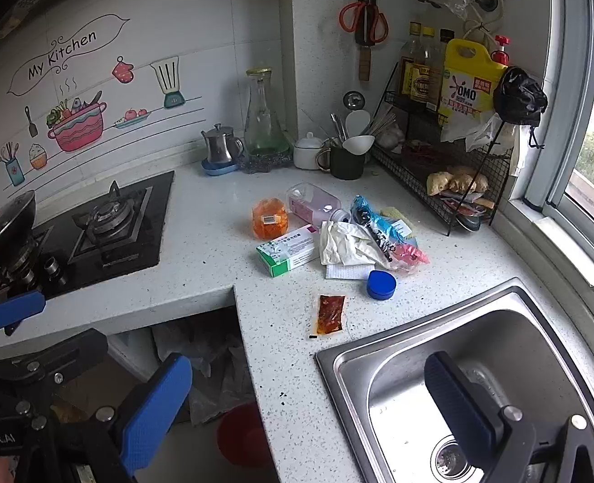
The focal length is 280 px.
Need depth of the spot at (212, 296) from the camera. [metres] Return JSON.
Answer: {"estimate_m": 0.362}
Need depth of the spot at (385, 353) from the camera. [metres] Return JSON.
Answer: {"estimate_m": 0.269}
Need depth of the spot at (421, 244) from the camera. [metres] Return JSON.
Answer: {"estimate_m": 0.407}
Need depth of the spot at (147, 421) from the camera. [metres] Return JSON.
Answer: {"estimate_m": 0.061}
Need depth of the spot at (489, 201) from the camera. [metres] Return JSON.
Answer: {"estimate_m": 0.422}
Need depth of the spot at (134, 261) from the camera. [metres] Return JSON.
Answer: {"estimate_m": 0.400}
